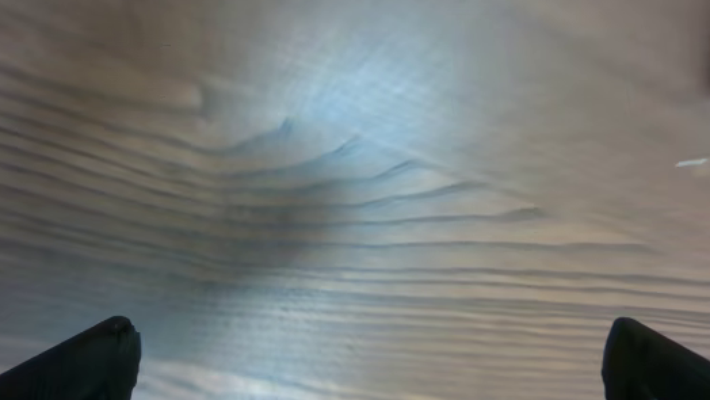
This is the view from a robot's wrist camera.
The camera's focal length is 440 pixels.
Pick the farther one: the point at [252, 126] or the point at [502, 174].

The point at [502, 174].

